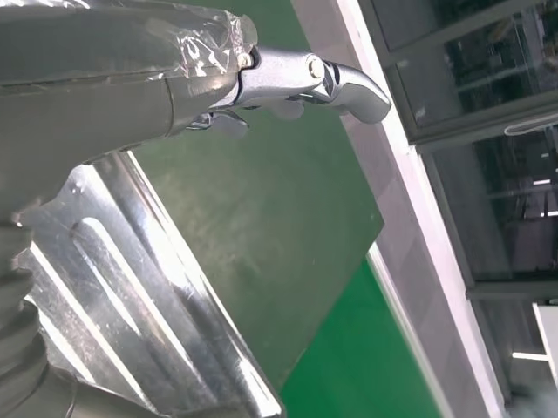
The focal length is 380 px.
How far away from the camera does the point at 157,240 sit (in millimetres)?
304

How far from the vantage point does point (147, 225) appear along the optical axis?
300mm

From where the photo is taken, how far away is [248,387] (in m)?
0.348

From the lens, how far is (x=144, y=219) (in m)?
0.298

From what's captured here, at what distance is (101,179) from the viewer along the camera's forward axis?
0.923 feet
